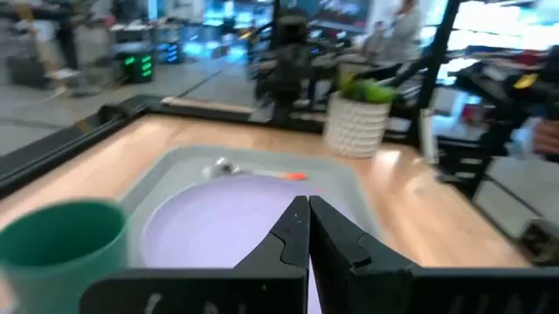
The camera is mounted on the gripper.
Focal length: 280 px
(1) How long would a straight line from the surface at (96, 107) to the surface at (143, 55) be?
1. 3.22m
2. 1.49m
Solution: 2. 1.49m
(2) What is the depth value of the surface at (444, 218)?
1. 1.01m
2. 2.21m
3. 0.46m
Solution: 3. 0.46m
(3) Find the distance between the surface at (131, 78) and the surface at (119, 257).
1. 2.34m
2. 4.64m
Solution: 2. 4.64m
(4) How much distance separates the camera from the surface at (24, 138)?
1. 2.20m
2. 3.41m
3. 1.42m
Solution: 1. 2.20m
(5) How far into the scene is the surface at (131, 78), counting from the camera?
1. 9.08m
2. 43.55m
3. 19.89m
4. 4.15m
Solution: 4. 4.15m
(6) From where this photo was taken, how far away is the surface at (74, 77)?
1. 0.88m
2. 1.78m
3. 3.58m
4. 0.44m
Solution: 3. 3.58m
